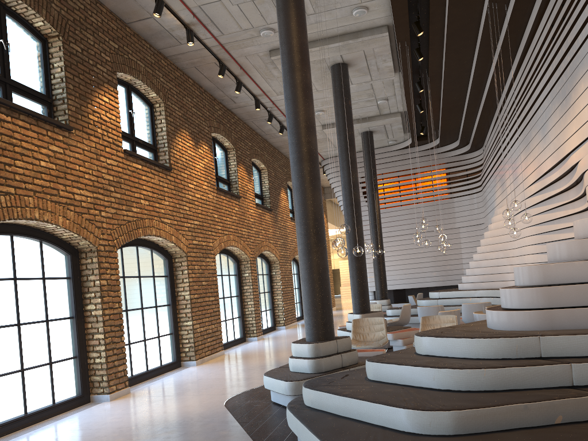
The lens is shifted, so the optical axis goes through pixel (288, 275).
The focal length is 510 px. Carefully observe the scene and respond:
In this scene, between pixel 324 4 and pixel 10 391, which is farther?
pixel 324 4

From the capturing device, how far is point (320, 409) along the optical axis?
13.9ft

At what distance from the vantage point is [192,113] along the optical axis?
36.2 ft

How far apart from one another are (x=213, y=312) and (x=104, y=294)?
3.90 m

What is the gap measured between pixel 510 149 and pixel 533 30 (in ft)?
10.5

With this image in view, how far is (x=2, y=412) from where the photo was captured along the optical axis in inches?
234

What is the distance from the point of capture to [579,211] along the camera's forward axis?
7.75 m

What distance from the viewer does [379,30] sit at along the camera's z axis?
376 inches

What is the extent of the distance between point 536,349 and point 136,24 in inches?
325

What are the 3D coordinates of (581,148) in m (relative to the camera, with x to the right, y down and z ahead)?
(3.69, -1.59, 6.37)

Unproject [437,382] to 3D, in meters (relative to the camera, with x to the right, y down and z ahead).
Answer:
(1.13, 0.81, 3.83)

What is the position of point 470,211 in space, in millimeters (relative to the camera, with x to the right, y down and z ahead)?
(6202, -2184, 17209)

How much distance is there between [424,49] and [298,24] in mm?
5178

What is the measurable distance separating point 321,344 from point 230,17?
606 cm

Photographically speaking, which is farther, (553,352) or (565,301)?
(565,301)

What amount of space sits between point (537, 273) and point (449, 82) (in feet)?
29.0

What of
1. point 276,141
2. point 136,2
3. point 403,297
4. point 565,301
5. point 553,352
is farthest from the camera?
point 403,297

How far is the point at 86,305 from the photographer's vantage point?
24.3 ft

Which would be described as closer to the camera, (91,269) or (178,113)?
(91,269)

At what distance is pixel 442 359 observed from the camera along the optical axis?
416cm

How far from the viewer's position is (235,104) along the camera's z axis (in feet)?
42.4

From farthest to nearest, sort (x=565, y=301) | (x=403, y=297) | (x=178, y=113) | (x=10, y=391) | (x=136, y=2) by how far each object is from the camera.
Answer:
1. (x=403, y=297)
2. (x=178, y=113)
3. (x=136, y=2)
4. (x=10, y=391)
5. (x=565, y=301)

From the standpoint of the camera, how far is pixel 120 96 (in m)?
8.83
